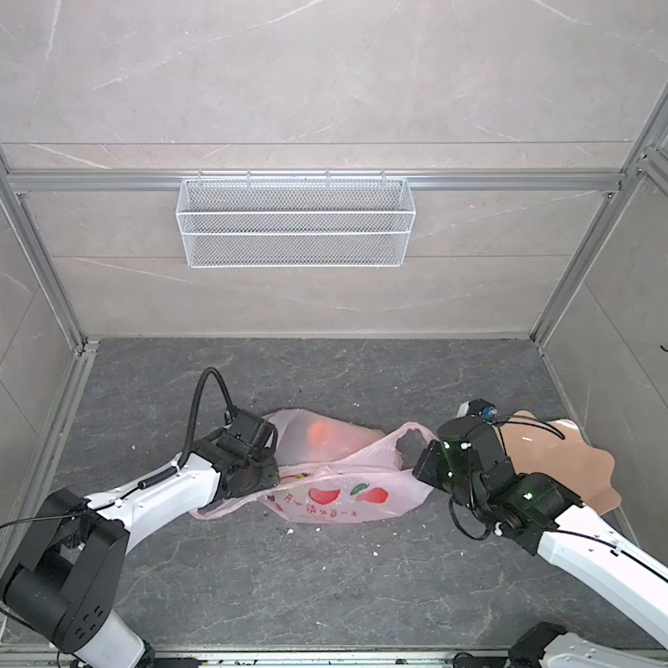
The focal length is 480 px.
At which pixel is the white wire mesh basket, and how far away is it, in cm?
(223, 230), 95.5 cm
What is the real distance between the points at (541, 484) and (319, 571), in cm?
44.2
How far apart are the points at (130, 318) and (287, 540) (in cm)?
68.1
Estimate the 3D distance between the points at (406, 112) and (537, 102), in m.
0.227
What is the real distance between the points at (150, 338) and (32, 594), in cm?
84.9
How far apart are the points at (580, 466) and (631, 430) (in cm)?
12.9
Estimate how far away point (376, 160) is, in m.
0.920
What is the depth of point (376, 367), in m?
1.171
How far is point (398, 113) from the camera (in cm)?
85.6
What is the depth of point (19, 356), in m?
1.009
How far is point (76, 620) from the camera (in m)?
0.446
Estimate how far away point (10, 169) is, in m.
0.930
